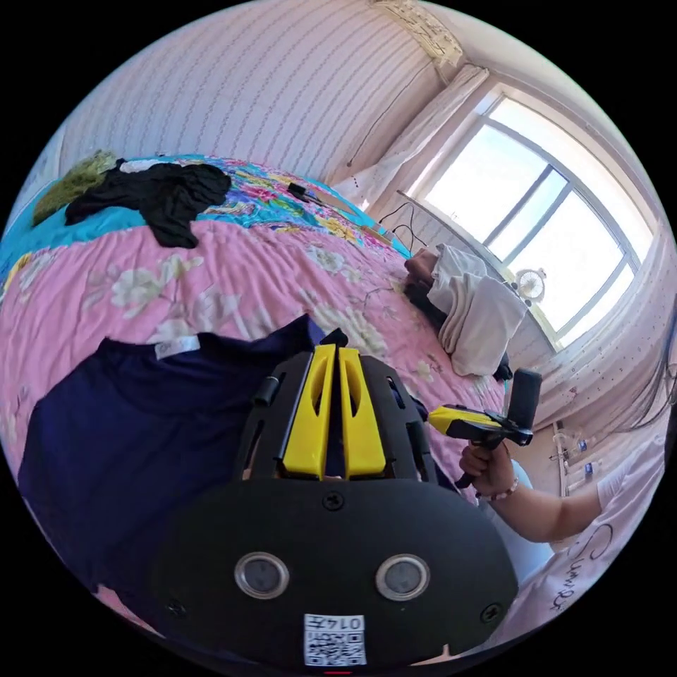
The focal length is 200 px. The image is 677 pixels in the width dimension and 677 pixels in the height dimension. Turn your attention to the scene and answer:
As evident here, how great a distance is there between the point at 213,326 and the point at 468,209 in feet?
7.792

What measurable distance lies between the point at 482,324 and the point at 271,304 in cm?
60.0

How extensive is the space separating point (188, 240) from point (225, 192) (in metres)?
0.438

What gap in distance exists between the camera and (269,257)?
1.370 feet

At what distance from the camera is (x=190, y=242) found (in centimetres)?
31.5

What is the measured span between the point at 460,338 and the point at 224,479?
0.669 metres

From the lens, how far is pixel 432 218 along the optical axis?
5.345 ft

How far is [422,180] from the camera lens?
5.290 ft

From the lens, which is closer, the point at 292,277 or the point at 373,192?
the point at 292,277

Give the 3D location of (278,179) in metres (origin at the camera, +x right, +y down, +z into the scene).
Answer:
(-0.419, -1.092, 0.997)

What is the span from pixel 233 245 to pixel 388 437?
48.0 centimetres

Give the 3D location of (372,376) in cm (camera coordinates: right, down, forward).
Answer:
(1.5, 1.6, 9.7)

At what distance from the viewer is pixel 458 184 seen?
1.464 metres

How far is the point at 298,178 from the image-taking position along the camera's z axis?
50.75 inches

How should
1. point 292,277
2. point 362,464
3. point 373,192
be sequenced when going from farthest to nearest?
point 373,192 > point 292,277 > point 362,464

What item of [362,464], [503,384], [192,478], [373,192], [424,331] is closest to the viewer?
[362,464]

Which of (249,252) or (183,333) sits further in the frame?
(249,252)

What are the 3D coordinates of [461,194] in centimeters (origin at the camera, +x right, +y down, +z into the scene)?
(125.4, -157.9, 148.5)

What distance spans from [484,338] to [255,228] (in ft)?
2.579

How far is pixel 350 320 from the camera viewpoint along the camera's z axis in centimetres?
44.5

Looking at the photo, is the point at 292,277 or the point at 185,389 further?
the point at 292,277

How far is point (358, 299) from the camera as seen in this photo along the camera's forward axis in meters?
0.509

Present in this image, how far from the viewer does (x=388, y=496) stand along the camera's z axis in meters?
0.046
